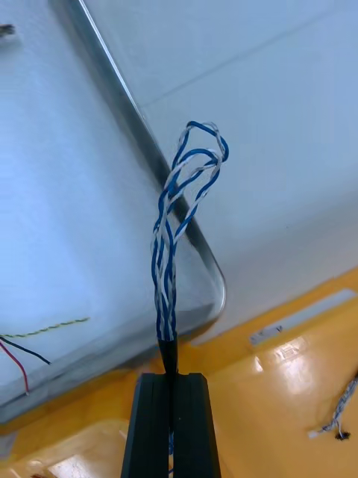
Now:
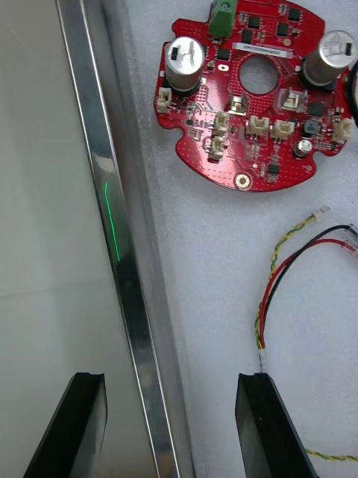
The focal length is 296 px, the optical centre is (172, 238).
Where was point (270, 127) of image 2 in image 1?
out of view
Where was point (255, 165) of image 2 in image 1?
out of view
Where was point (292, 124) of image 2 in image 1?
out of view
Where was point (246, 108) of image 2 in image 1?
out of view
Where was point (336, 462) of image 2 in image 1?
[39, 337]
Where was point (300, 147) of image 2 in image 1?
out of view
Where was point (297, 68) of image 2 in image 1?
out of view
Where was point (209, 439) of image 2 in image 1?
out of view
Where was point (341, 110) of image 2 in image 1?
out of view
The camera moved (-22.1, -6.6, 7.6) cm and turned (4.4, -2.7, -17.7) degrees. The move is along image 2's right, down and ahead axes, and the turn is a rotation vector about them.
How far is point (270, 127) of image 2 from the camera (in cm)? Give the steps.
In image 1: out of view, so can't triangulate
Depth ≈ 13.3 cm
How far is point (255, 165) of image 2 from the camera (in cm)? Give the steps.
In image 1: out of view, so can't triangulate
Depth ≈ 13.3 cm
